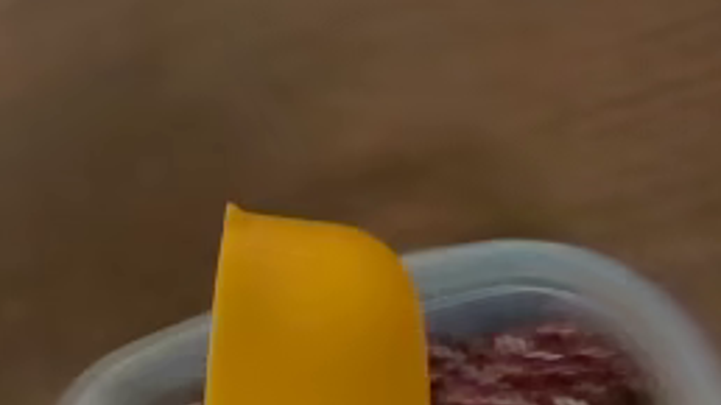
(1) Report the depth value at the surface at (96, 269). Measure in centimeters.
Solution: 32.2 cm
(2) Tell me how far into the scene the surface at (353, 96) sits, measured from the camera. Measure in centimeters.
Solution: 31.5 cm
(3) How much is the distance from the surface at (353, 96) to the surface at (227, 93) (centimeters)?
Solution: 4.8 cm
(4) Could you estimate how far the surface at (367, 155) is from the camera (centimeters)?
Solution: 30.7 cm
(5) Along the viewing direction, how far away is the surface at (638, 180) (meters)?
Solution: 0.280 m
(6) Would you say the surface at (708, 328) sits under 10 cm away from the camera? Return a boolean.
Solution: false
